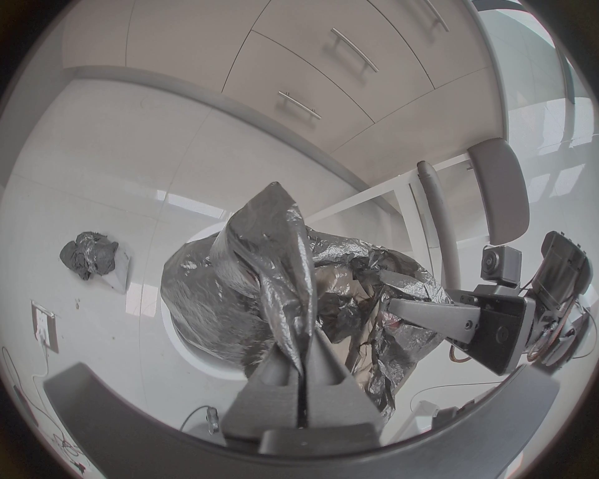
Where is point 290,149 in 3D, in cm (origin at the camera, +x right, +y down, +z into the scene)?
(-3.8, -39.1, 64.1)

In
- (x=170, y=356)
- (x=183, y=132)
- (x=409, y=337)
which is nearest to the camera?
(x=409, y=337)

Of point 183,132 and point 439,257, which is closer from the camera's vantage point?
point 439,257

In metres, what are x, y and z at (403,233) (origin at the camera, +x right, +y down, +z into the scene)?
(0.754, -0.044, 1.047)

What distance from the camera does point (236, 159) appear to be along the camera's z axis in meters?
0.48

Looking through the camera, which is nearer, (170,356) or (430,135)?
(170,356)

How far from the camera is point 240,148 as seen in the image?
0.50 meters

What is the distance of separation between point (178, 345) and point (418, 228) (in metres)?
0.49

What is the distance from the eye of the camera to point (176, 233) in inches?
14.03

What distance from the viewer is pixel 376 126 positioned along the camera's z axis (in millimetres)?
441

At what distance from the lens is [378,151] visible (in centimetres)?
54.5

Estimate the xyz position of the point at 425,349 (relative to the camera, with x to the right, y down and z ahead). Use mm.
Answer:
(104, 90, 96)

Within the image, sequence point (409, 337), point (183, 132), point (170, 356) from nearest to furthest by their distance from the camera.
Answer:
point (409, 337) → point (170, 356) → point (183, 132)

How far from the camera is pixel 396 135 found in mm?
454

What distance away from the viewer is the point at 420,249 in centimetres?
33.9

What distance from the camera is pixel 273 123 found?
0.51 metres

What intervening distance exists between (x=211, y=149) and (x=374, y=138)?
22.13 inches

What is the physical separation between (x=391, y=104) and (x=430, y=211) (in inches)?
13.77

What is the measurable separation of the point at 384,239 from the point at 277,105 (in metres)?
0.98

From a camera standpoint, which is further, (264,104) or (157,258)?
(264,104)

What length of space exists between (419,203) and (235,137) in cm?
60.1

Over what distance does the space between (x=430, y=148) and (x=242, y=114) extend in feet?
2.38

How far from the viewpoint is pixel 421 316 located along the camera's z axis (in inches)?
3.45
